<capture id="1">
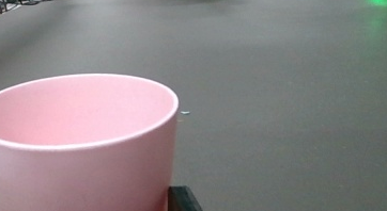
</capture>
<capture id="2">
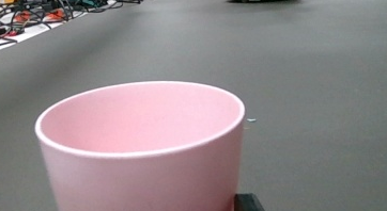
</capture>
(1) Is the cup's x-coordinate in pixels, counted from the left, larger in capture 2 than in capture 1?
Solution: Yes
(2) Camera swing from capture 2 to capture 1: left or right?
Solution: Right
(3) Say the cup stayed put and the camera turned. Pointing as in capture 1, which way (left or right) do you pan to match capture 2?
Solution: Left
